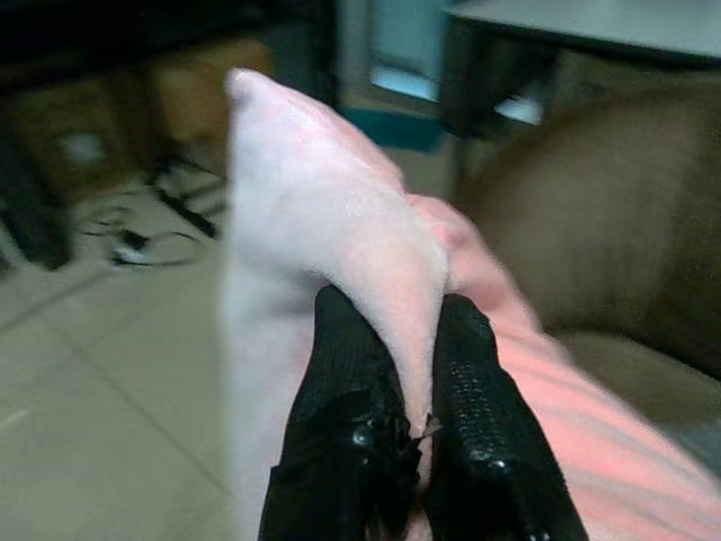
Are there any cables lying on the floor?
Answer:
Yes, on the left side
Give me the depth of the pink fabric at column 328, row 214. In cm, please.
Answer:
9.7
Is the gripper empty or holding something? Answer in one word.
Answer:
Holding
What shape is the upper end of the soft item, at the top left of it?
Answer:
A pointed corner
